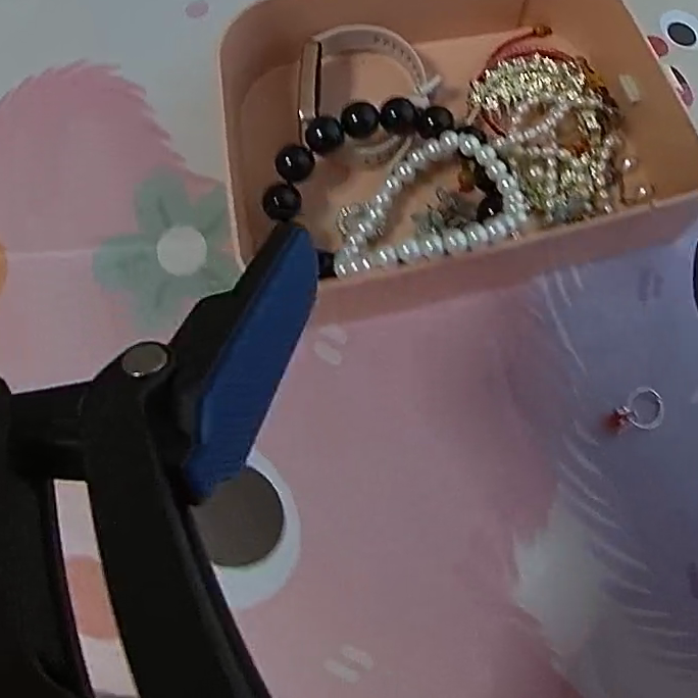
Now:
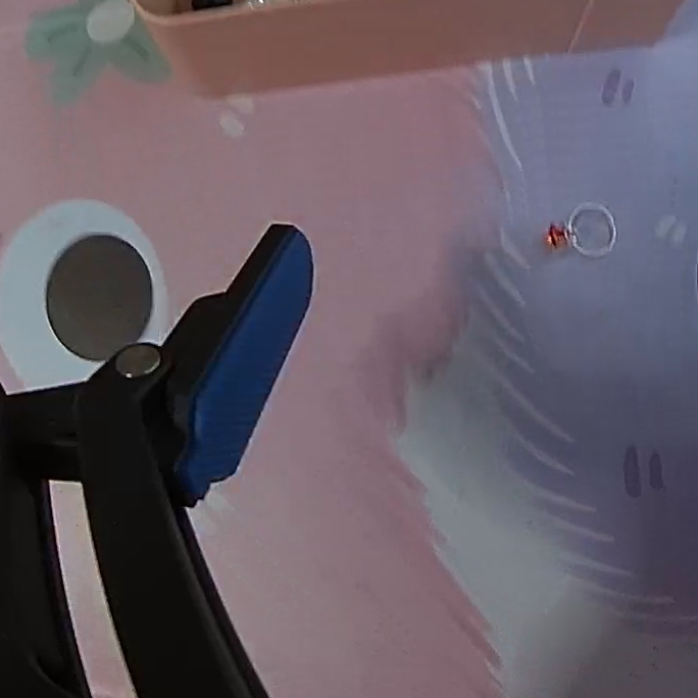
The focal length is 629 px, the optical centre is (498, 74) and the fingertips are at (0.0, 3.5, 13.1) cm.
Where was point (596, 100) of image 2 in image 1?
[634, 297]
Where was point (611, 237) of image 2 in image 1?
[660, 410]
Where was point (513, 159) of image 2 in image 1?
[575, 359]
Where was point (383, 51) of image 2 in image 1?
[460, 285]
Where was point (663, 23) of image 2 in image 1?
[684, 227]
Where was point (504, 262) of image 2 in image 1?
[579, 444]
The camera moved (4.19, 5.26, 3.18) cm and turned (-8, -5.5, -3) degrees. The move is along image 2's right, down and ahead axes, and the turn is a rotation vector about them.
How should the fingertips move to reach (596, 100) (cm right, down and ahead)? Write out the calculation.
In image 1: (634, 297)
Lens distortion: too large to triangulate
Depth ≈ 21.7 cm
Right of the camera = (x − centre x) × depth / focal length = (596 − 498) × 21.7 / 629 = 3.4 cm
Down from the camera = (y − centre y) × depth / focal length = (100 − 74) × 21.7 / 629 = 0.9 cm
From the fingertips = (right, down, depth) − fingertips = (3.4, 0.9, 21.7) − (0.0, 3.5, 13.1) = (3.4, -2.6, 8.6) cm
Between the fingers? no
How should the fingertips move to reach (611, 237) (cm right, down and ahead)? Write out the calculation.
In image 1: (660, 410)
Lens distortion: too large to triangulate
Depth ≈ 19.2 cm
Right of the camera ≈ 3.6 cm
Down from the camera ≈ 5.1 cm
From the fingertips = (right, down, depth) − fingertips = (3.6, 5.1, 19.2) − (0.0, 3.5, 13.1) = (3.6, 1.6, 6.1) cm
Between the fingers? no
